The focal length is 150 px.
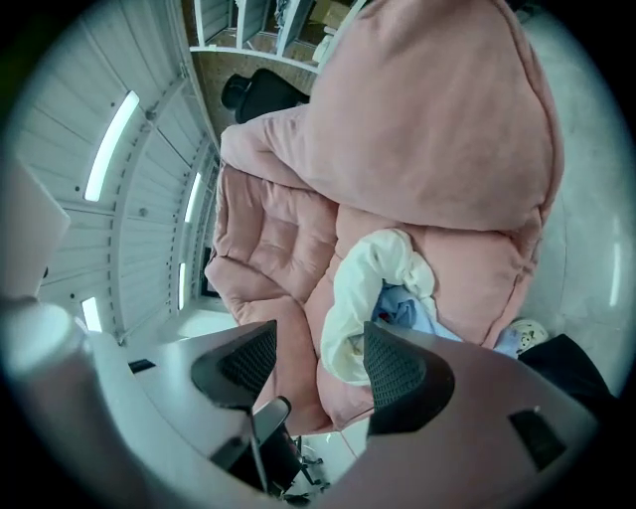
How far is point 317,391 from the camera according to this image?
0.832 ft

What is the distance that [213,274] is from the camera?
0.547 meters

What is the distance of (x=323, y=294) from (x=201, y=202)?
5119 mm

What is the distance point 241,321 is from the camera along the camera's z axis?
1.432ft

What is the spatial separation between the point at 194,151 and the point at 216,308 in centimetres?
442.7

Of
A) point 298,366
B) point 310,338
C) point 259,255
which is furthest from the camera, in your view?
point 259,255

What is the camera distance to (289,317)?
41.5 cm

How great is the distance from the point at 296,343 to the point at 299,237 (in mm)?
308

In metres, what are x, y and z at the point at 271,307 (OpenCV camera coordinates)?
(-0.146, 0.174, 0.443)

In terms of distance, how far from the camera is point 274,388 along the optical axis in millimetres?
255

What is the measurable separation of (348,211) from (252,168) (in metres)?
0.322

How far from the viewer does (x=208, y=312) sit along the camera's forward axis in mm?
3720

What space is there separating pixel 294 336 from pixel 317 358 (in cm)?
8.2

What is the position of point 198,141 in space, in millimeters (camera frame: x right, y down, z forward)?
(-3027, -2781, 2657)

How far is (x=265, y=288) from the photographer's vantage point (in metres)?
0.505

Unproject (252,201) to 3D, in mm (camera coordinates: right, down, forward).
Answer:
(-223, -173, 473)

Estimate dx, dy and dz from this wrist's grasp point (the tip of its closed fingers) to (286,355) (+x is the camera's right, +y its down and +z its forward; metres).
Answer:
(-0.070, 0.195, 0.210)

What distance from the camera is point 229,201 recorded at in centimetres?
47.1

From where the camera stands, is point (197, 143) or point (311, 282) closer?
point (311, 282)

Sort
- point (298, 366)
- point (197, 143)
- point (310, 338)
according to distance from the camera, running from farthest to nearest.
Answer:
1. point (197, 143)
2. point (310, 338)
3. point (298, 366)

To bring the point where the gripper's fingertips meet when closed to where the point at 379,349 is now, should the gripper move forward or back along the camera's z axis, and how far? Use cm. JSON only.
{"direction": "back", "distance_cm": 3.3}

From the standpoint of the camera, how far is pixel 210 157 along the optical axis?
3.372 m

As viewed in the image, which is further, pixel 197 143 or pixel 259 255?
pixel 197 143

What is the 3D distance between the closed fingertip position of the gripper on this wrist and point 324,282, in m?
0.317

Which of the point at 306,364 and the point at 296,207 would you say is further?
the point at 296,207

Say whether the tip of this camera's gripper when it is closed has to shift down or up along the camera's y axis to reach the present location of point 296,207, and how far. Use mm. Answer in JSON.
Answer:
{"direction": "up", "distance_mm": 183}

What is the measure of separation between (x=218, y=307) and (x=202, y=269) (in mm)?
1422
